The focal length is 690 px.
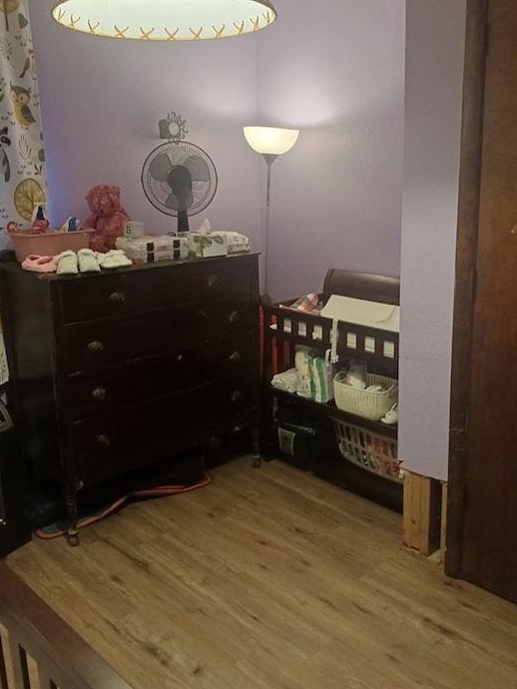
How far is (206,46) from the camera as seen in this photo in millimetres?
3369

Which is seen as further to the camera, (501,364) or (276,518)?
(276,518)

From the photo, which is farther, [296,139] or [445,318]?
[296,139]

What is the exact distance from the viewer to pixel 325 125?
3.32m

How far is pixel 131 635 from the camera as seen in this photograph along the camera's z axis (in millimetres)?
2201

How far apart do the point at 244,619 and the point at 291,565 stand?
0.34 metres

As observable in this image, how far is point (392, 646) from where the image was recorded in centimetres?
211

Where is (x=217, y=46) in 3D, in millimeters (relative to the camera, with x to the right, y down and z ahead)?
(-206, -1485, 3414)

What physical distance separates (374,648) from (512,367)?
96 centimetres

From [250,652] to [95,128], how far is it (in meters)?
2.24

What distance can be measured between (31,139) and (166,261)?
2.38 feet

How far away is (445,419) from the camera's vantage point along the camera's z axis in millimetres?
2374

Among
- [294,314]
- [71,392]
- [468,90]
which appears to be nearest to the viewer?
[468,90]

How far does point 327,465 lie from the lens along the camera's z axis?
3149 millimetres

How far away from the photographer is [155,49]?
3.19 metres

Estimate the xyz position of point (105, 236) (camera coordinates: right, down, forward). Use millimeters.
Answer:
(-639, -453, 2889)

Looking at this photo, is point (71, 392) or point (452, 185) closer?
point (452, 185)

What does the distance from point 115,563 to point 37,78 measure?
1959mm

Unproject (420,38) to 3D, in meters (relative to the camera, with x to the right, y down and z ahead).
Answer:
(0.52, -0.98, 2.18)

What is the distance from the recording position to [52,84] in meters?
2.91

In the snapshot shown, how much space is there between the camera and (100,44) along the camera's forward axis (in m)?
3.01

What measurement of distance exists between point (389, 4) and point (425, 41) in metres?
0.92

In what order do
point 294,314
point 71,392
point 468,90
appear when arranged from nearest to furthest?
point 468,90 < point 71,392 < point 294,314
